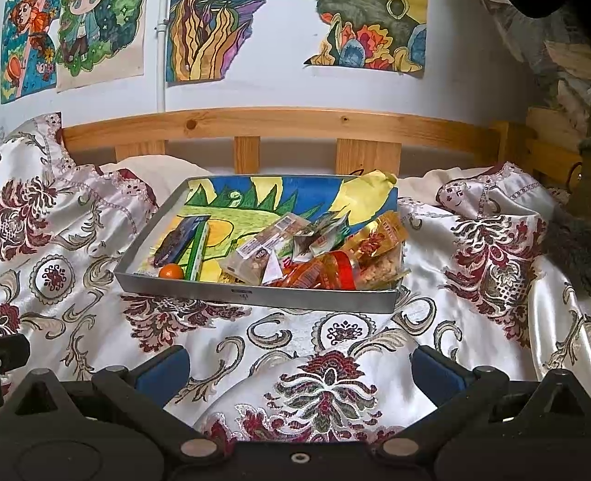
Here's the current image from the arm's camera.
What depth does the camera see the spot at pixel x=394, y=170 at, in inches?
24.0
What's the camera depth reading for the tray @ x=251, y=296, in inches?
14.4
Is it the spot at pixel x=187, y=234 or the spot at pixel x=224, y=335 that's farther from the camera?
spot at pixel x=187, y=234
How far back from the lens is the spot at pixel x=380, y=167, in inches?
24.0
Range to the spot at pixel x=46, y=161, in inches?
20.0
